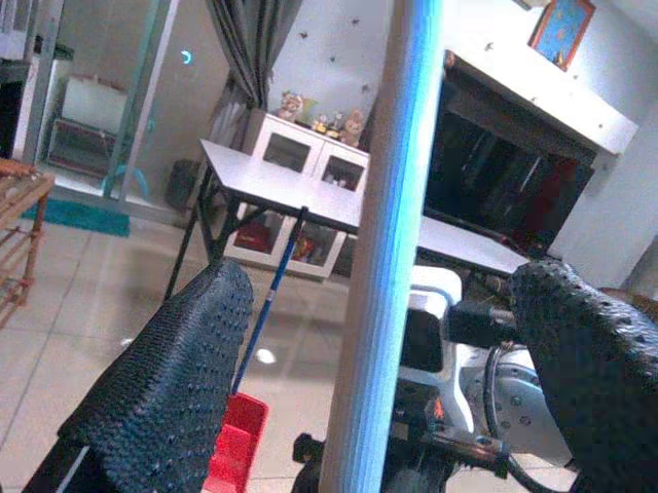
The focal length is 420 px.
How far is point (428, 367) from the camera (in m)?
0.215
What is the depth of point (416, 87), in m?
0.081
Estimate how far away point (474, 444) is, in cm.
20.7
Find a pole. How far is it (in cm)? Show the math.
Position in the image: (387, 258)
Edges: (357, 242), (415, 251)
Apparent size = √((415 − 357)² + (251 − 242)²) = 59 px
Physical size ≈ 1.2 cm
Distance = focal length × physical size ÷ apparent size = 420 × 1.2 ÷ 59 = 8.5 cm
